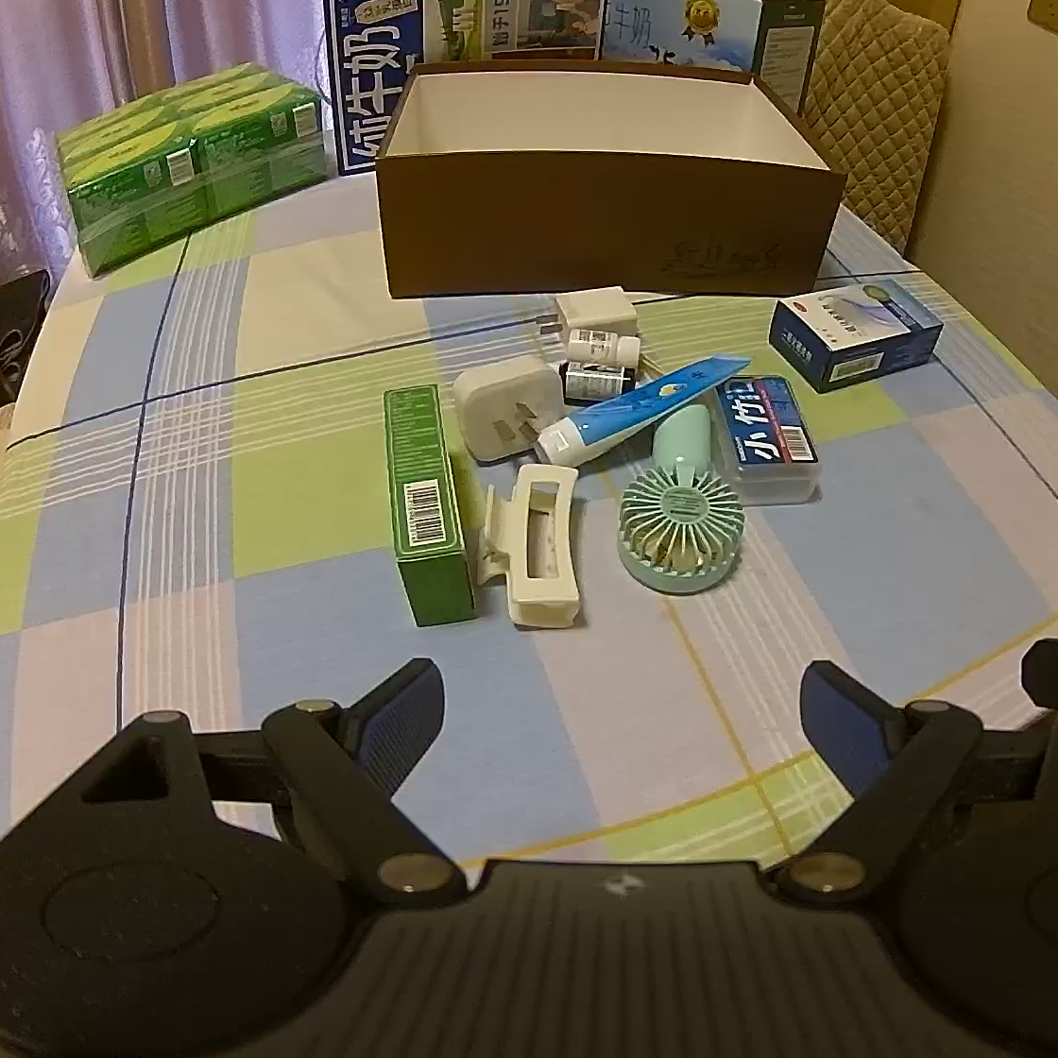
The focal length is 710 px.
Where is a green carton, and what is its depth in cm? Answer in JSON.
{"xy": [422, 498], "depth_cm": 31.3}
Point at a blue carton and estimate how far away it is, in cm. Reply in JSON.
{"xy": [469, 3], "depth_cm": 53.8}
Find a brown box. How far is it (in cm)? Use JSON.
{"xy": [533, 174], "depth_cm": 44.1}
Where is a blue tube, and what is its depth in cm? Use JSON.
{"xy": [601, 425], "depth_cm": 39.2}
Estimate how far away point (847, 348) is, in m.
0.45
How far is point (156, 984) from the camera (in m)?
0.04
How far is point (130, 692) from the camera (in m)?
0.28
